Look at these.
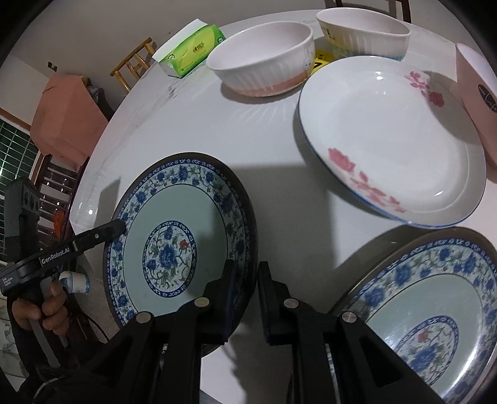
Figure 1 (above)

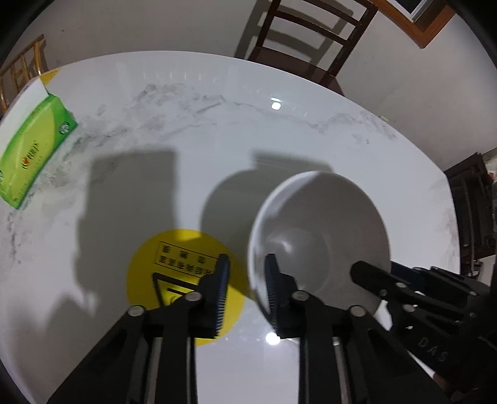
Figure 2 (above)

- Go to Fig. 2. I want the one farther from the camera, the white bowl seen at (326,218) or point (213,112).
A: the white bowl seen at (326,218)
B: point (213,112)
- B
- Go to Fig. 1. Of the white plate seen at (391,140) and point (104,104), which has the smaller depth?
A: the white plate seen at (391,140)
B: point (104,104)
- A
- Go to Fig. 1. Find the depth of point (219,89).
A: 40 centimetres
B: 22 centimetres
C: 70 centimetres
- B
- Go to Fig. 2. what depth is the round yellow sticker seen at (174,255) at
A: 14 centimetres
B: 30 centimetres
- A
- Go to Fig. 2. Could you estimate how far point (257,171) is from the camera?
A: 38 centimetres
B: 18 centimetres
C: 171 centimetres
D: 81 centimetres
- B
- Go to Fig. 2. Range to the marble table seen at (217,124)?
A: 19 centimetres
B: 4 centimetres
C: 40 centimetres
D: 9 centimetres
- A
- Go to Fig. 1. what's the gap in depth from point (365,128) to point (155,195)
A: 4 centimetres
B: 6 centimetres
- B
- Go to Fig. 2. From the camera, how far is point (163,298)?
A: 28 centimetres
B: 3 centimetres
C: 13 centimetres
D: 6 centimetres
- C
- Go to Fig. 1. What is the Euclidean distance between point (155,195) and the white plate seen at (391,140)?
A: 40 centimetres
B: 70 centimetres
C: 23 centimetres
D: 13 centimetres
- C
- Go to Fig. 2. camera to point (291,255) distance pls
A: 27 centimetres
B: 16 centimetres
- B
